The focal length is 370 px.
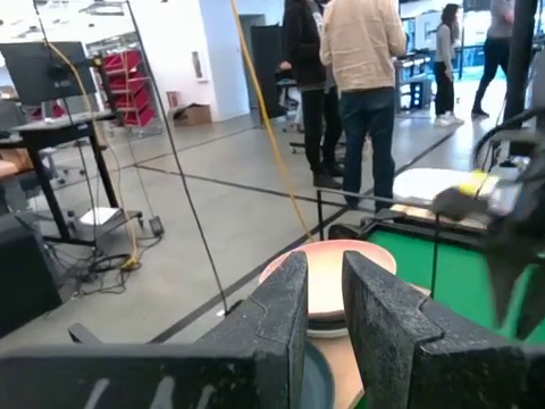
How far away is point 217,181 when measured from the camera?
4.088m

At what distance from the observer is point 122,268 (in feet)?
8.524

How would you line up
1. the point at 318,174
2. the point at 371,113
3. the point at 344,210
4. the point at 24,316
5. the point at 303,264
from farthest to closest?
the point at 318,174, the point at 344,210, the point at 371,113, the point at 24,316, the point at 303,264

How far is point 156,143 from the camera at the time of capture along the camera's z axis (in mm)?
6091

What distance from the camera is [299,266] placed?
93 mm

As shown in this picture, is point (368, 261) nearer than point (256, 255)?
Yes

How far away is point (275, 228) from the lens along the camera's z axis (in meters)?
2.865

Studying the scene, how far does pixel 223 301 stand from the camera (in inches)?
82.60

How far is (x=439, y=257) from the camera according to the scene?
704 millimetres

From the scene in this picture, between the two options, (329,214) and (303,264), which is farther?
(329,214)

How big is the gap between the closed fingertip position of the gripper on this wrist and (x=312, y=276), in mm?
471

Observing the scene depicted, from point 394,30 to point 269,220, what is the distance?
5.362 feet

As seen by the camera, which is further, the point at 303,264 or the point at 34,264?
the point at 34,264

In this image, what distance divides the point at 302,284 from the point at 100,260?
296.2cm

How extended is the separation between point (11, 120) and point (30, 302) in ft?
4.501

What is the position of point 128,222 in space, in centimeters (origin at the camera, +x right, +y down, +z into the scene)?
(-126.5, 15.7, 330.7)

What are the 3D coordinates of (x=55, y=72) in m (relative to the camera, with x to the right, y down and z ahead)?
(-1.371, -0.835, 2.380)

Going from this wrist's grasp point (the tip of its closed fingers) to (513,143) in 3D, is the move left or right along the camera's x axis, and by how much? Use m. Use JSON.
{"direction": "right", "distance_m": 0.630}

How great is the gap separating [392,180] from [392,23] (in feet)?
3.523

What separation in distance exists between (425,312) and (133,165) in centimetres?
533.3

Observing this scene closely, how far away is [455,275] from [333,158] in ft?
9.726

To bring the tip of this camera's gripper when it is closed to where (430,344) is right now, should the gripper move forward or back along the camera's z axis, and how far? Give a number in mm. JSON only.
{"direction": "back", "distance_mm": 54}

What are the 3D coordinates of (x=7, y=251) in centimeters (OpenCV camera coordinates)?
(-146.5, 26.1, 208.6)

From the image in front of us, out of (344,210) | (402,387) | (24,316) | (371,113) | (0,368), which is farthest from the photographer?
(344,210)

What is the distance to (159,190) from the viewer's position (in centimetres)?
410.9

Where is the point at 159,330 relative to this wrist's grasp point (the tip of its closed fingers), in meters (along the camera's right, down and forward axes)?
(-0.609, 0.641, 1.846)

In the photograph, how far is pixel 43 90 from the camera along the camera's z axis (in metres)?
2.328
